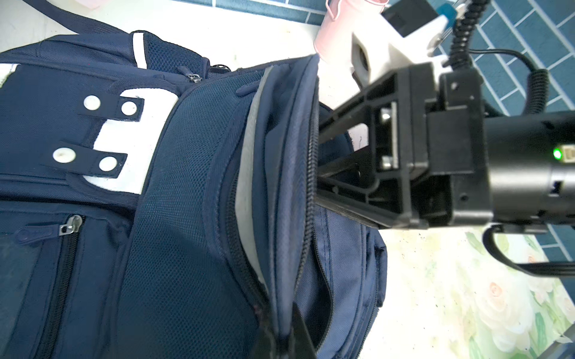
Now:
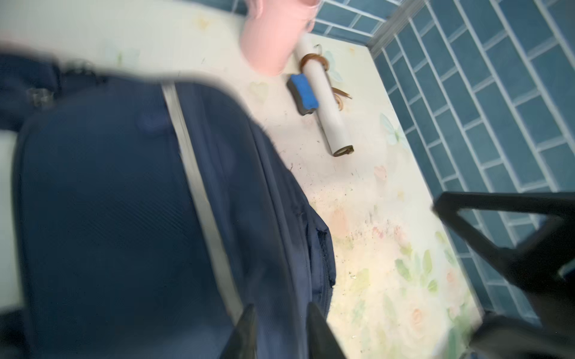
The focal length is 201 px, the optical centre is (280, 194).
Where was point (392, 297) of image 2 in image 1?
[465, 266]
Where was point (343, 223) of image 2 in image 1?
hidden
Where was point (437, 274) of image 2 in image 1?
[516, 256]
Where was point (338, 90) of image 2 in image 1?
hidden
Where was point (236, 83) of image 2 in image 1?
hidden
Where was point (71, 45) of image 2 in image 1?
[208, 49]
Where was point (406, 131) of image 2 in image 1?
hidden
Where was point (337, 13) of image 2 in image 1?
hidden
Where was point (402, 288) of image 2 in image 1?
[476, 260]
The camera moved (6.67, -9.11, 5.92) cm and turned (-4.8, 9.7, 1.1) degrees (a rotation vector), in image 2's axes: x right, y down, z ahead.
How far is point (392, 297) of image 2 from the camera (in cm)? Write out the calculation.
In image 1: (465, 266)
Lens distortion: small, but non-square pixels can throw off triangulation
Depth: about 35.9 cm
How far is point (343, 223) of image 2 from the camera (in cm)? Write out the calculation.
In image 1: hidden, so can't triangulate
Depth: about 35.4 cm
